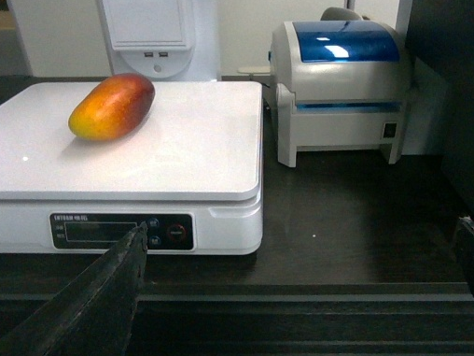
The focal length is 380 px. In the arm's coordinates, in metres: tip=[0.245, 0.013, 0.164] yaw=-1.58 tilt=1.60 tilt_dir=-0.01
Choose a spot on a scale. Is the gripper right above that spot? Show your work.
Scale: at (29, 200)
Going straight down, the gripper lands: below the picture
Gap right in the picture ≈ -0.222 m
Gap up in the picture ≈ 0.195 m
Picture right, in the arm's axes = (cos(yaw), sin(yaw)) = (cos(-1.58), sin(-1.58)) = (-0.009, -1.000)
Picture up, in the arm's axes = (-sin(yaw), cos(yaw)) = (1.000, -0.009)
Move = gap right × picture right + gap up × picture up = -0.222 × (-0.009, -1.000) + 0.195 × (1.000, -0.009) = (0.197, 0.220) m
Target = tip + move = (0.245, 0.013) + (0.197, 0.220) = (0.442, 0.233) m
Length of the move = √(0.197² + 0.220²) = 0.295 m
Lined up (within 0.02 m)? 0.295 ≥ 0.02, so no
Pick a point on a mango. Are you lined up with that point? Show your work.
Mango: at (112, 110)
Going straight down, the gripper lands: below the picture
Gap right in the picture ≈ -0.167 m
Gap up in the picture ≈ 0.278 m
Picture right, in the arm's axes = (cos(yaw), sin(yaw)) = (cos(-1.58), sin(-1.58)) = (-0.009, -1.000)
Picture up, in the arm's axes = (-sin(yaw), cos(yaw)) = (1.000, -0.009)
Move = gap right × picture right + gap up × picture up = -0.167 × (-0.009, -1.000) + 0.278 × (1.000, -0.009) = (0.280, 0.164) m
Target = tip + move = (0.245, 0.013) + (0.280, 0.164) = (0.525, 0.177) m
Length of the move = √(0.280² + 0.164²) = 0.324 m
Lined up (within 0.02 m)? 0.324 ≥ 0.02, so no
